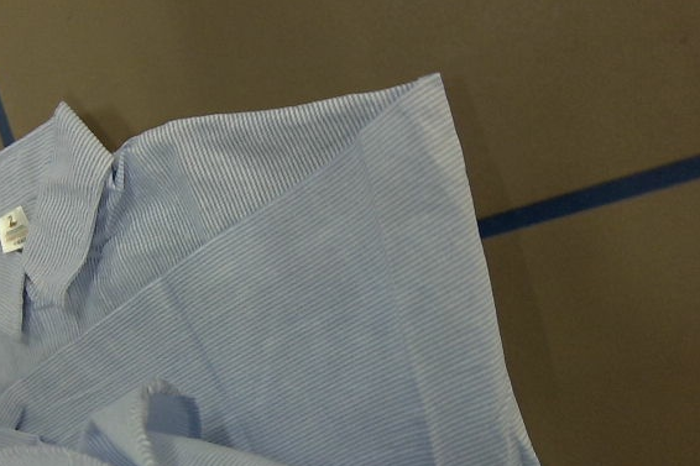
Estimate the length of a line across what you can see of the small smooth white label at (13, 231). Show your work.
Actual span ≈ 2.4 cm
Opposite edges: (9, 212), (18, 248)
Span in pixels = √((18 − 9)² + (248 − 212)²) = 37 px
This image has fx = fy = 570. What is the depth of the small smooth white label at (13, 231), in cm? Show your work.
Distance = focal length × actual span ÷ span in pixels = 570 × 2.4 ÷ 37 = 37.0 cm
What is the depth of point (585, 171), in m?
0.256
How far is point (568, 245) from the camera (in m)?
0.262
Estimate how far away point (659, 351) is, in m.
0.256
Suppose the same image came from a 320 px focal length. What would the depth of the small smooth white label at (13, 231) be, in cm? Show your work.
Distance = focal length × actual span ÷ span in pixels = 320 × 2.4 ÷ 37 = 20.8 cm
